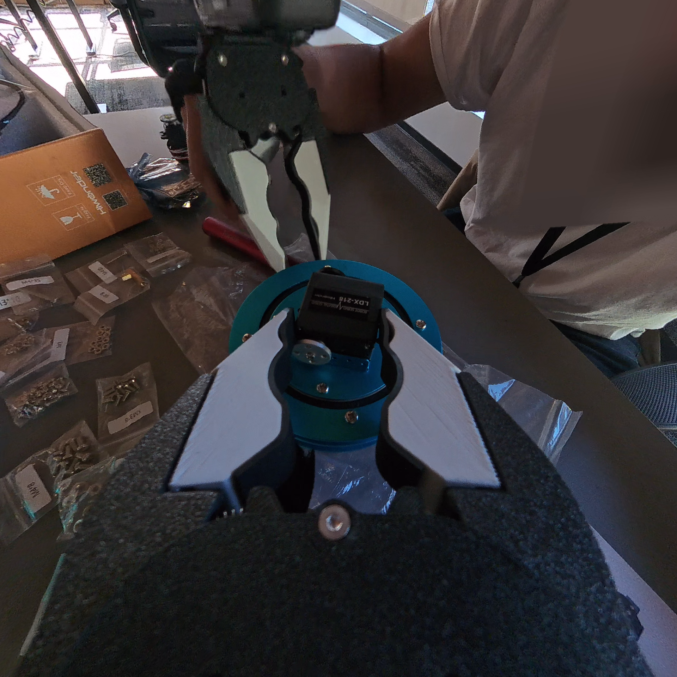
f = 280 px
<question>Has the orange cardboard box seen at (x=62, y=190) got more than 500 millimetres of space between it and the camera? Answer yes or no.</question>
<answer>No.</answer>
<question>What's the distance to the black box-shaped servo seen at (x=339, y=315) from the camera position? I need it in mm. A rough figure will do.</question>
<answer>138</answer>
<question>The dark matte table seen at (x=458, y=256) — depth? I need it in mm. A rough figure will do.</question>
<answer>317</answer>
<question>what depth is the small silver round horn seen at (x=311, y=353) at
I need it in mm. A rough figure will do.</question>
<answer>137</answer>
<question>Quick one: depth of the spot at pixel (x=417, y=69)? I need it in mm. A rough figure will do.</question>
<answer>372</answer>
